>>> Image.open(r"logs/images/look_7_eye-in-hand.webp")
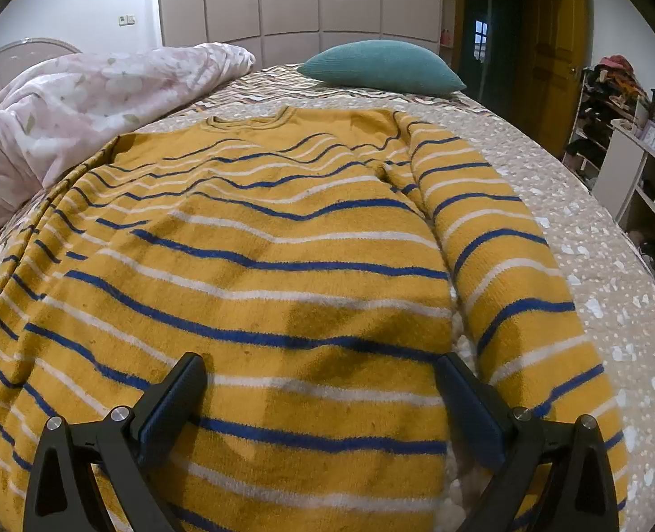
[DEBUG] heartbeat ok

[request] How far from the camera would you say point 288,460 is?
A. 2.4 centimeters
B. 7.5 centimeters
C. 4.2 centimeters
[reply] B
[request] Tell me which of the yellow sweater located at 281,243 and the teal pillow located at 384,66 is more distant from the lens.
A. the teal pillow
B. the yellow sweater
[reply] A
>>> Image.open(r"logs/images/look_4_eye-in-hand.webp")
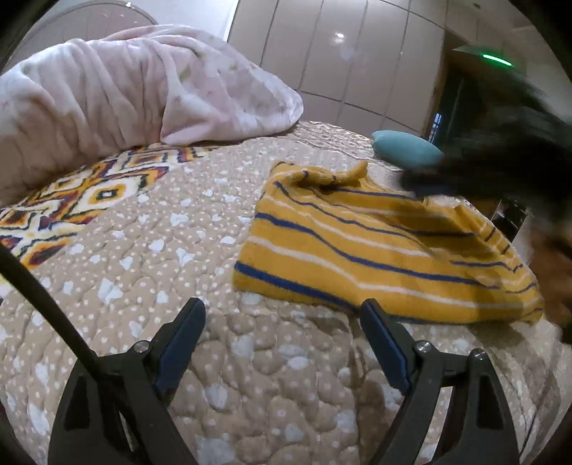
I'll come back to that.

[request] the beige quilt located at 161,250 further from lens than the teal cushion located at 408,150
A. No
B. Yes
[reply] A
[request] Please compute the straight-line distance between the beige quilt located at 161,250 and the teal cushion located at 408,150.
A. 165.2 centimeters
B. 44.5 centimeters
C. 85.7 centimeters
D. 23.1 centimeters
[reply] C
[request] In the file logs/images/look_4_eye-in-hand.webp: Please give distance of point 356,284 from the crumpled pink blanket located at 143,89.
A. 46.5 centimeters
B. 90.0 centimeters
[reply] A
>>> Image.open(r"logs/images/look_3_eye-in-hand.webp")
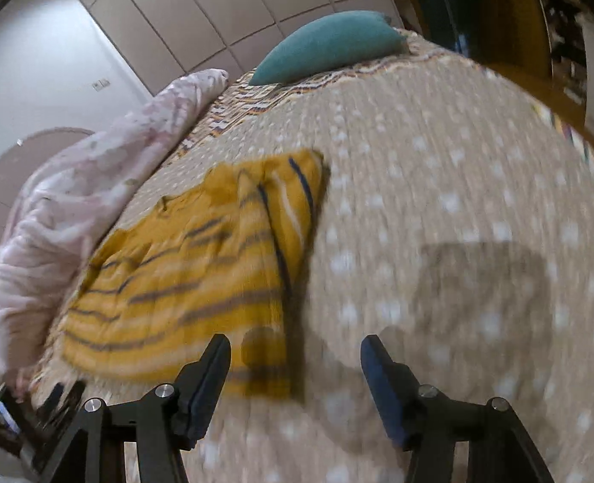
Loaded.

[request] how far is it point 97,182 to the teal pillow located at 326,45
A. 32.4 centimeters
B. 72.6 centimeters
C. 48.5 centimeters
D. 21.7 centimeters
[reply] B
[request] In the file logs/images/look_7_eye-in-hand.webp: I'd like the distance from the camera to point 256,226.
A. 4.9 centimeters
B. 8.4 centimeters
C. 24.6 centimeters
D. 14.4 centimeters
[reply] D
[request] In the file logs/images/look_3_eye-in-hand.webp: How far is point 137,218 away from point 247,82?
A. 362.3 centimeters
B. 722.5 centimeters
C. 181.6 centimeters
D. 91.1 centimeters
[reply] D
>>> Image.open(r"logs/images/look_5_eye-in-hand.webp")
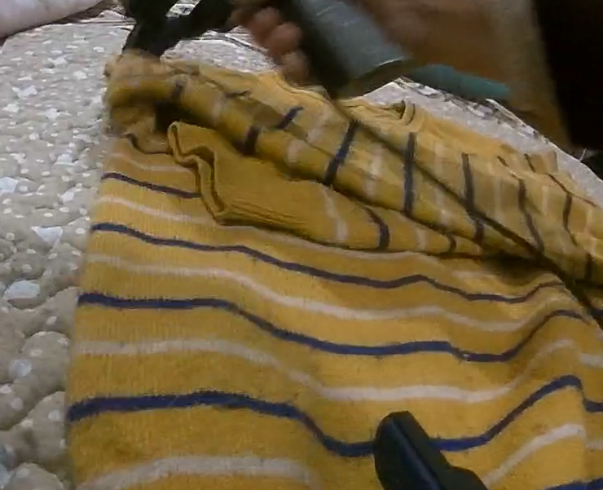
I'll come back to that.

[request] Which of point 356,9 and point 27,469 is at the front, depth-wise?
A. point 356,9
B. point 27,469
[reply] B
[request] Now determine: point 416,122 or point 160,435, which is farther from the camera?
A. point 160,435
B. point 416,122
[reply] B
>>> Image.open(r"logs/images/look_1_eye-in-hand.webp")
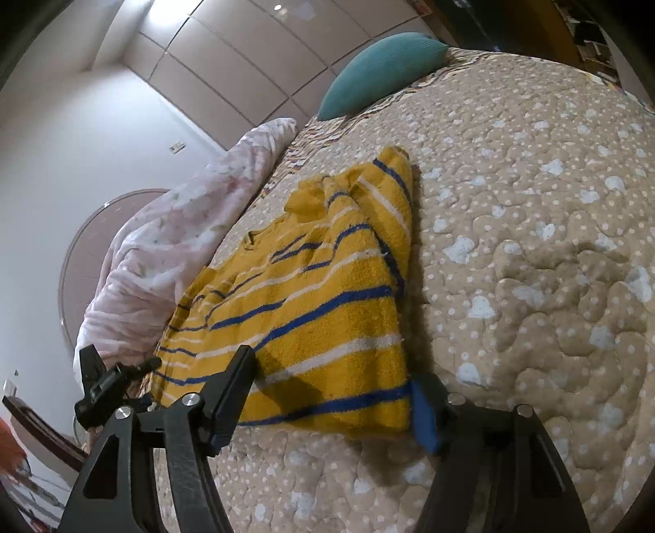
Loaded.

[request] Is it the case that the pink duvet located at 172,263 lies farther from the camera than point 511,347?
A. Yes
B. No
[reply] A
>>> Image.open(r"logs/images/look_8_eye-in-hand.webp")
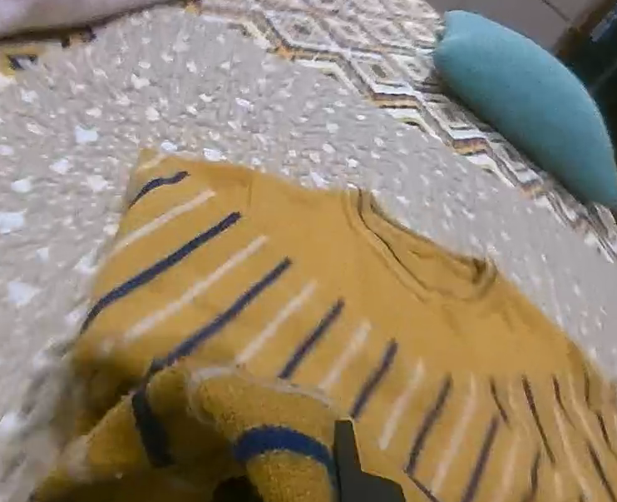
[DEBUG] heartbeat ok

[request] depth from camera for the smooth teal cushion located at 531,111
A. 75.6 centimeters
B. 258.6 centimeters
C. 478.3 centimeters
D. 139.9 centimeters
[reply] A
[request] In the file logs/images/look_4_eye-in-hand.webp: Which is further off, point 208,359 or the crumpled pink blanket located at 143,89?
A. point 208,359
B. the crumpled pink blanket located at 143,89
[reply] B
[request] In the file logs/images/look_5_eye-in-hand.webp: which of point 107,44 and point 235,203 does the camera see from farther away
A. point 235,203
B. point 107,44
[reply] B
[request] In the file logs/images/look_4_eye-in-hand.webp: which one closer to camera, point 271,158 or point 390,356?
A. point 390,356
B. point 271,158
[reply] A
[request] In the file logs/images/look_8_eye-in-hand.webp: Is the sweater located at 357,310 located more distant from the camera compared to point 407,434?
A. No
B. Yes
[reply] B
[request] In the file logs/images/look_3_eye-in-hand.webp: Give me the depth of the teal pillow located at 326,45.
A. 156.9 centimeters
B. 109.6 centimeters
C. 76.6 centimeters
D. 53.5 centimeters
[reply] D
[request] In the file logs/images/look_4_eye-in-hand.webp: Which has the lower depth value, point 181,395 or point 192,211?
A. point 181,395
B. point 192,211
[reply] A
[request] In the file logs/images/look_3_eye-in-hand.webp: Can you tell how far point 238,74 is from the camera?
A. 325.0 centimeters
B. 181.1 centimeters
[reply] B
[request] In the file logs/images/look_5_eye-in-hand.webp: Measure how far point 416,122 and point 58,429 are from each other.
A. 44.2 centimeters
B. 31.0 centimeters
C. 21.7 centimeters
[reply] A
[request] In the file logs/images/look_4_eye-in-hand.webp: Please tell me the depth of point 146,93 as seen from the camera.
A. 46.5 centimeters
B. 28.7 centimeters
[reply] B
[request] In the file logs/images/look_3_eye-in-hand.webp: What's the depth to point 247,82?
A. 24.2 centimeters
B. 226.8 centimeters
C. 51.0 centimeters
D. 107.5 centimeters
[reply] D
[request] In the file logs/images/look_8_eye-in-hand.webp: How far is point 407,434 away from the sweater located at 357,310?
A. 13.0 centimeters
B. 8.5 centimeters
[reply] B
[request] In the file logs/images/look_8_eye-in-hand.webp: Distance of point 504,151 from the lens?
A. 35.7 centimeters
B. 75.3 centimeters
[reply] B
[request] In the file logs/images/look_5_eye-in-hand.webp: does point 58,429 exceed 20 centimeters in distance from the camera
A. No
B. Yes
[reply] A
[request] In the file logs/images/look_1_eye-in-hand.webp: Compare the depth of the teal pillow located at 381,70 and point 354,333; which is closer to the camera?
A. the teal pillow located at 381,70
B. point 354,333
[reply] B
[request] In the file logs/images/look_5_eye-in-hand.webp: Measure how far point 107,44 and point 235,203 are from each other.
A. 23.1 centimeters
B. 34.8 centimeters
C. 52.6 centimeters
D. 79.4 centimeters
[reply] B
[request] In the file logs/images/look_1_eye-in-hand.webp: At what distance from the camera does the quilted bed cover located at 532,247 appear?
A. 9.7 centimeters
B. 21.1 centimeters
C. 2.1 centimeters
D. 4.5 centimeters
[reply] A
